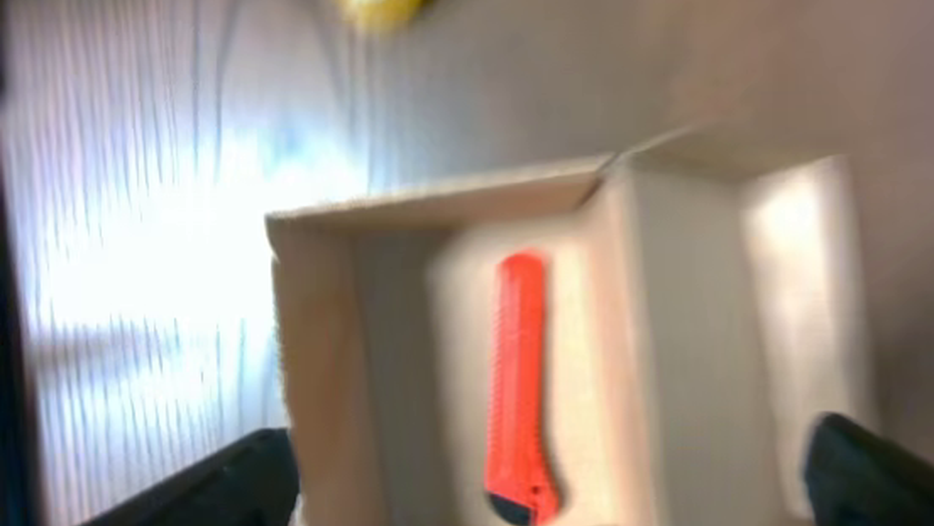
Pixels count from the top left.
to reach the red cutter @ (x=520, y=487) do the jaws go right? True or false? False
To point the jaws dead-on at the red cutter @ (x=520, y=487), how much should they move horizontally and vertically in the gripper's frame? Left by 1.1 cm, then down by 17.8 cm
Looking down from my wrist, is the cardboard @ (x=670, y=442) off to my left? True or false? False
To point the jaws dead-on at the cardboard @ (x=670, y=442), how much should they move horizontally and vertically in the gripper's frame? Right by 5.8 cm, then down by 9.7 cm
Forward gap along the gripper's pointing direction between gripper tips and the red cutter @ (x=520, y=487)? About 16.6 cm
